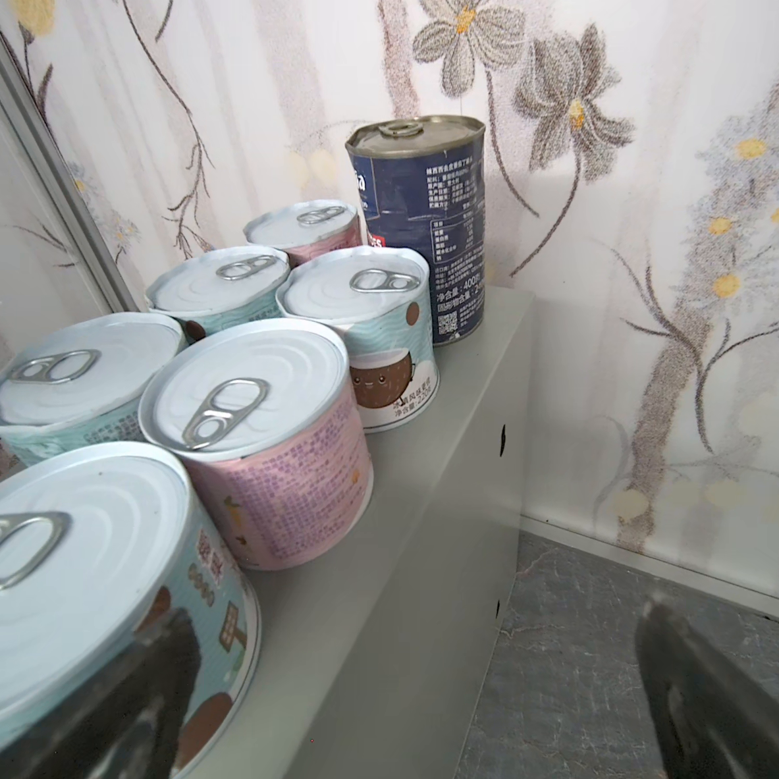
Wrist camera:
(1) Would the jaws have to travel up or down in the wrist-cam image to be aimed directly at the tall dark can at pixel (414, 157)?
Solution: In the camera picture, the jaws need to travel toward the tall dark can at pixel (414, 157) by going up.
(2) How do I reposition the tool tip sideways and up or down so it's aimed at the pink can at pixel (247, 404)?
Solution: For a straight-on approach to the pink can at pixel (247, 404), shift the end effector 5.7 cm to the left and 1.0 cm up.
(3) What distance along the pointing axis separates the jaws from the tall dark can at pixel (414, 157)?
Solution: The fingertips would draw even with the tall dark can at pixel (414, 157) after a forward move of 17.4 cm.
(4) Which way is the tall dark can at pixel (414, 157) from the fingertips, left or right, and how far?
Solution: I need to move sideways to line up with the tall dark can at pixel (414, 157), and the move is 0.2 cm to the right.
(5) What's the remaining forward stroke to the pink can at pixel (247, 404)?
Solution: Along the tool axis, the pink can at pixel (247, 404) sits beyond the tool tip by 7.5 cm.
